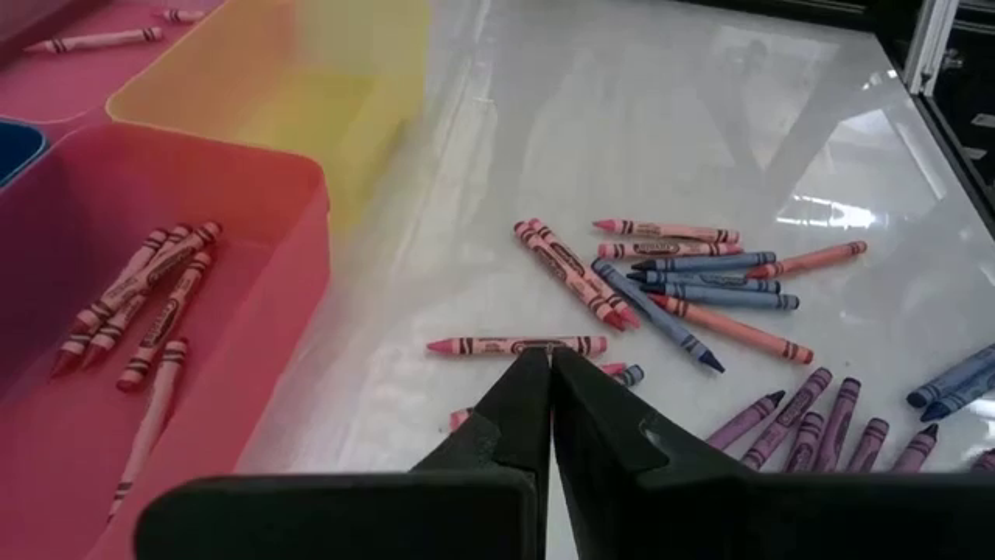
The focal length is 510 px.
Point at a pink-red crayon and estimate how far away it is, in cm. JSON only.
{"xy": [810, 262], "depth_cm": 32.0}
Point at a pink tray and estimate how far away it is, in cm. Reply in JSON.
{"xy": [126, 179], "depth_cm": 25.8}
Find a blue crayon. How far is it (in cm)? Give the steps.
Position in the image: (619, 282)
Endpoints: (593, 261), (723, 370)
Size in the image = √((723 − 593)² + (370 − 261)²) = 170 px
Real size ≈ 9.3 cm
Distance from the camera = focal length × real size ÷ size in the image = 510 × 9.3 ÷ 170 = 27.9 cm
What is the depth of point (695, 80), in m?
0.467
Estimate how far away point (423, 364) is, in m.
0.255
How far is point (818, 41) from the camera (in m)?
0.549
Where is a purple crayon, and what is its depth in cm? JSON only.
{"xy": [765, 445], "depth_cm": 23.9}
